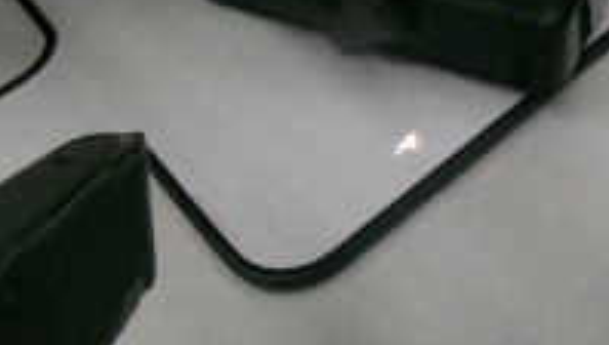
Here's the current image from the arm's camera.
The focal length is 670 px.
Is it pixel (275,164) or pixel (23,229) that's closer to the camera? Pixel (23,229)
Roughly how far is pixel (23,229) from pixel (275,164) in the actual scene (cm)? 11.3 centimetres
Depth check: which is nearer the camera, pixel (26,232) or pixel (604,161)? Pixel (26,232)
Checking: how far is pixel (309,177) from my camera right now (cm)? 17.7 centimetres
